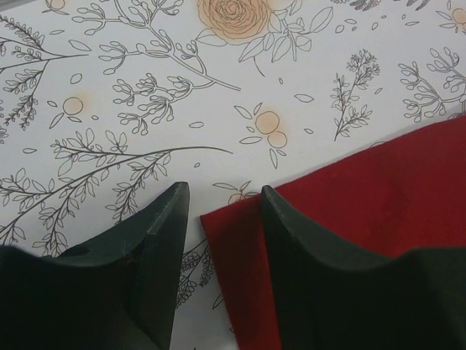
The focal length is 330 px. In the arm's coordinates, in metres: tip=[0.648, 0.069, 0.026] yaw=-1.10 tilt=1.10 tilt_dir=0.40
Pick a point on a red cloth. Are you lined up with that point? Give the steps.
Red cloth: at (421, 189)
Going straight down, the gripper lands at: (220, 192)
Gap right in the picture ≈ 0.102 m
Gap up in the picture ≈ 0.003 m
Picture right, in the arm's axes = (cos(yaw), sin(yaw)) = (cos(-1.10), sin(-1.10)) = (0.454, -0.891)
Picture up, in the arm's axes = (-sin(yaw), cos(yaw)) = (0.891, 0.454)
Move = gap right * picture right + gap up * picture up = 0.102 * (0.454, -0.891) + 0.003 * (0.891, 0.454) = (0.049, -0.090) m
Target = tip + move = (0.648, 0.069) + (0.049, -0.090) = (0.697, -0.021) m
Length of the move = sqrt(0.049^2 + (-0.090)^2) = 0.102 m
Lined up (within 0.02 m)? 0.102 >= 0.02, so no
